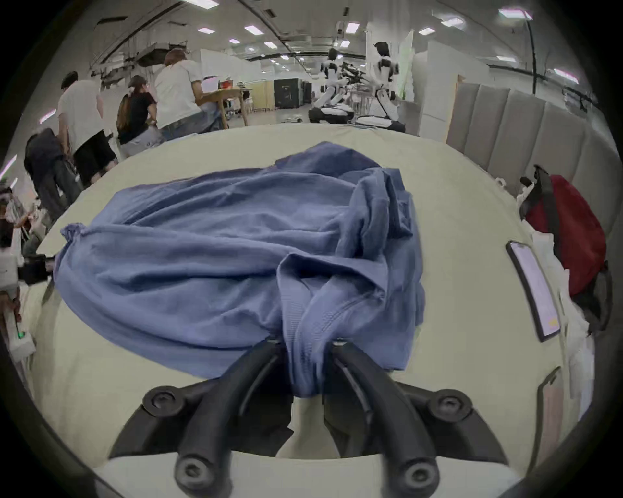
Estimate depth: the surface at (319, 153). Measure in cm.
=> 24.3 centimeters
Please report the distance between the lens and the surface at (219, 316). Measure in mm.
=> 121 millimeters
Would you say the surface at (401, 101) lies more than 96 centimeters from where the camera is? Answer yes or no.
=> yes
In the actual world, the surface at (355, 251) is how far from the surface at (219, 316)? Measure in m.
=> 0.117 meters
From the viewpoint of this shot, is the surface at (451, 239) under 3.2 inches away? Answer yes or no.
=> no
